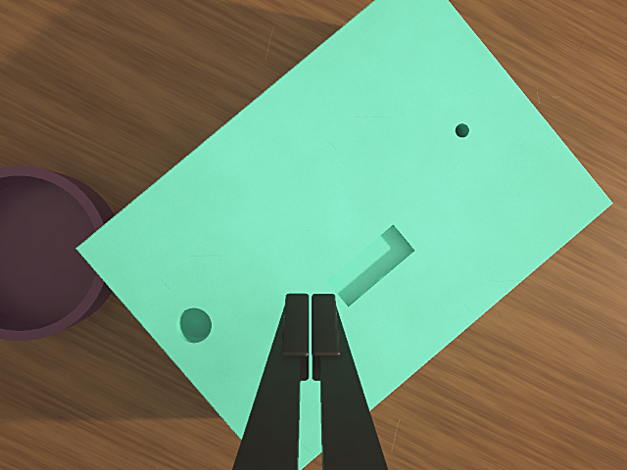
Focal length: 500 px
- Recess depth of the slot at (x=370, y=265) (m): 0.004 m
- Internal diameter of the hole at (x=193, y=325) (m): 0.013 m
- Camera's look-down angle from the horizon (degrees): 88°
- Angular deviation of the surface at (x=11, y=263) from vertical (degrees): 90°
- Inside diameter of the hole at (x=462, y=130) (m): 0.005 m
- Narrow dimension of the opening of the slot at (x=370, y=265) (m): 0.013 m
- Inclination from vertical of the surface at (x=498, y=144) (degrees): 90°
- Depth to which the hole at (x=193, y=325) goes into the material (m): 0.009 m
